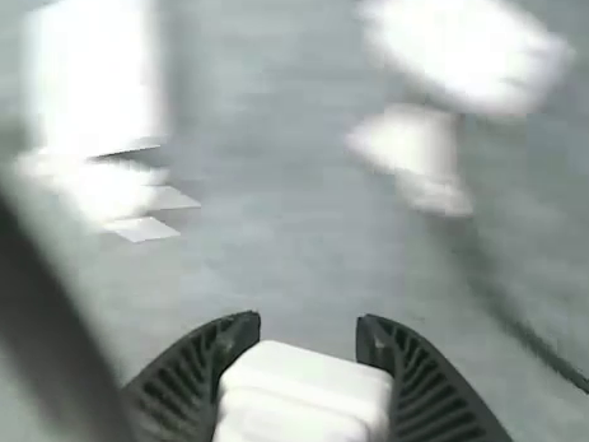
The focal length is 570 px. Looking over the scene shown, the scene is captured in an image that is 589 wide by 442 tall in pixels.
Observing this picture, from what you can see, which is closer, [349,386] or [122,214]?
[349,386]

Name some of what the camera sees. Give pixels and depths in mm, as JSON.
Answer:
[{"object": "outlet socket", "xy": [470, 42], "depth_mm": 211}, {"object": "white plug", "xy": [297, 426], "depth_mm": 96}]

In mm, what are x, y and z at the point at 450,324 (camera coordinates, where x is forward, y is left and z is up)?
(224, -62, -41)

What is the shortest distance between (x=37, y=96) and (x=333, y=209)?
0.378ft

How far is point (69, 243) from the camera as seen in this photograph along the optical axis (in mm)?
223

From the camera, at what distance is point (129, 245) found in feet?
0.730

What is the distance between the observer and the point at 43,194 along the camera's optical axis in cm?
22.1

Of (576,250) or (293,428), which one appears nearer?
(293,428)

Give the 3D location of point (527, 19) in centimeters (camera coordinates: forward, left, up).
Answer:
(20.9, -8.6, 7.4)

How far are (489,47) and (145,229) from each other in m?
0.145

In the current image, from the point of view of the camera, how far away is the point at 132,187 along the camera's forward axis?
20.7cm

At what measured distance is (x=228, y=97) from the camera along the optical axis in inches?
8.47

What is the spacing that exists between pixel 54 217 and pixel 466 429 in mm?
180

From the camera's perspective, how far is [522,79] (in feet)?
0.694

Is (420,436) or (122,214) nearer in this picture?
(420,436)

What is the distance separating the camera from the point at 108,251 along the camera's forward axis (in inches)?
8.77

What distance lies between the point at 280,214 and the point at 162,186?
0.148ft

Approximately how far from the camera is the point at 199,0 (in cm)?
21.2
